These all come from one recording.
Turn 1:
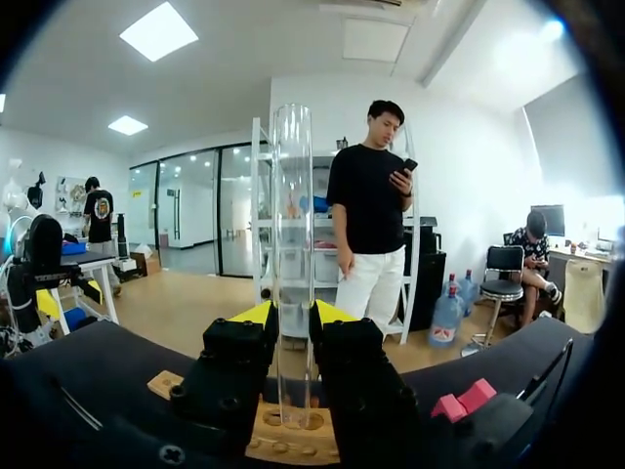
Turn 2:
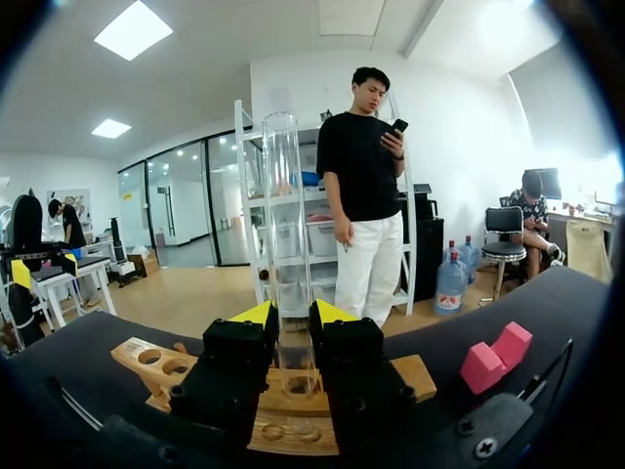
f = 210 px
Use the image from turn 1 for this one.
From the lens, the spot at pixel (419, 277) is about 1.43 metres away.
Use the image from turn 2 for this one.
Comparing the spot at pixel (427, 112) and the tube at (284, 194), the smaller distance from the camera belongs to the tube at (284, 194).
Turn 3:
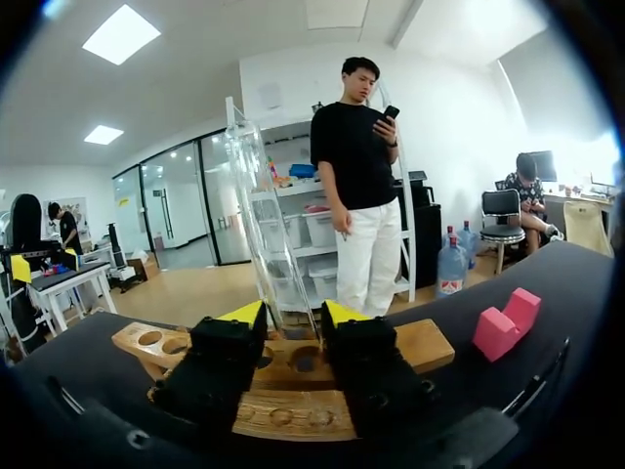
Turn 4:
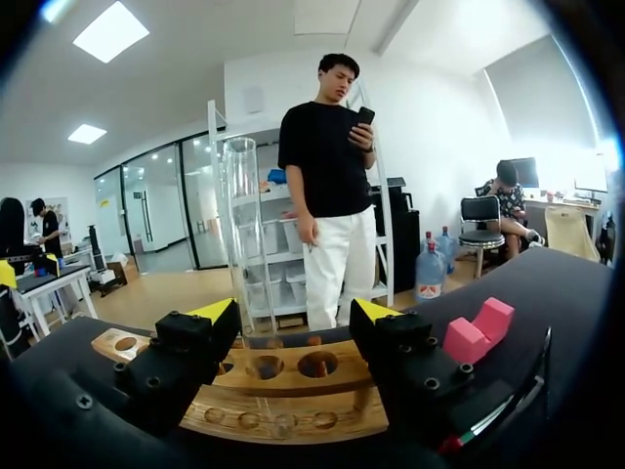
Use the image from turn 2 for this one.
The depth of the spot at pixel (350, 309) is 1.02 metres.
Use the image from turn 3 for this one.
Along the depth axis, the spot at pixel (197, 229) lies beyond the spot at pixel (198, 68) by 1.92 metres.
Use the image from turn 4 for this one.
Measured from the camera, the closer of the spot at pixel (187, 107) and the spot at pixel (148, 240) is the spot at pixel (187, 107).
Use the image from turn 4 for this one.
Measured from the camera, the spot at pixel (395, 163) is 1.78 metres away.
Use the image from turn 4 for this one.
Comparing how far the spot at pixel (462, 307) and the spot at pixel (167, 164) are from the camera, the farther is the spot at pixel (167, 164).
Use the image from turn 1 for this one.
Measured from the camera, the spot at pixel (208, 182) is 3.45 metres away.
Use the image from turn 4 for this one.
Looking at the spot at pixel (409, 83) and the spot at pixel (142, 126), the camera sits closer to the spot at pixel (409, 83).
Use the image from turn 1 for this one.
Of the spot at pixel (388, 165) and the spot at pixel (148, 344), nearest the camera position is the spot at pixel (148, 344).
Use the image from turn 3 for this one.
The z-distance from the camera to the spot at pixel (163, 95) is 1.84 metres.
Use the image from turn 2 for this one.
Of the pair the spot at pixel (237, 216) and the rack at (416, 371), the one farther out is the spot at pixel (237, 216).
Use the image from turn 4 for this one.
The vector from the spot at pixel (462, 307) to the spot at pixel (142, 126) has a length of 4.04 metres.
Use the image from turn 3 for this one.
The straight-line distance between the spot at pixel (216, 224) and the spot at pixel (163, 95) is 2.29 metres.
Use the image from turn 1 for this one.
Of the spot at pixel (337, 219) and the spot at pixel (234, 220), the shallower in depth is the spot at pixel (337, 219).
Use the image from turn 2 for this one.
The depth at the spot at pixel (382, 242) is 1.01 metres.
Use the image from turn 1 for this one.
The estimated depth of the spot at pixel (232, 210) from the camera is 3.38 metres.
